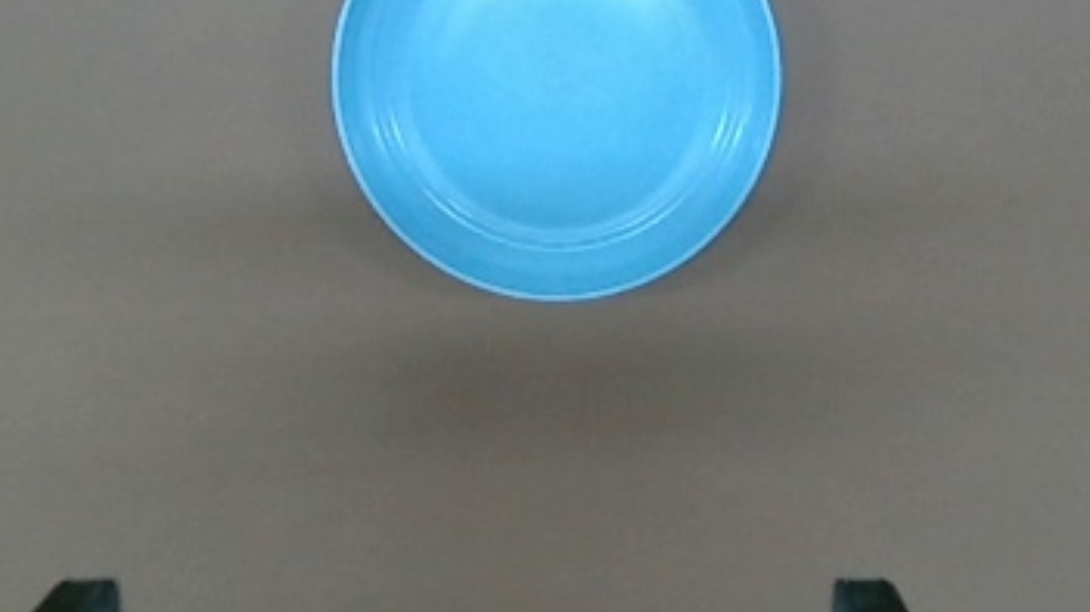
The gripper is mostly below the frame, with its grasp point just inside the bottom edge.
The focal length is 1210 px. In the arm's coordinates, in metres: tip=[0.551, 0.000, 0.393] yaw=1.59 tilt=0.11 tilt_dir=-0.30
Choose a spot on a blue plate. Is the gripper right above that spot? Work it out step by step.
Blue plate: pixel (557, 57)
Where the gripper would land: (563, 118)
Gap right in the picture ≈ -0.001 m
Gap up in the picture ≈ 0.028 m
Picture right, in the arm's axes = (cos(yaw), sin(yaw)) = (cos(1.59), sin(1.59)) = (-0.019, 1.000)
Picture up, in the arm's axes = (-sin(yaw), cos(yaw)) = (-1.000, -0.019)
Move = gap right * picture right + gap up * picture up = -0.001 * (-0.019, 1.000) + 0.028 * (-1.000, -0.019) = (-0.028, -0.002) m
Goal = tip + move = (0.551, 0.000) + (-0.028, -0.002) = (0.523, -0.002) m
Length of the move = sqrt((-0.028)^2 + (-0.002)^2) = 0.028 m
Lined up (within 0.02 m)? 0.028 >= 0.02, so no
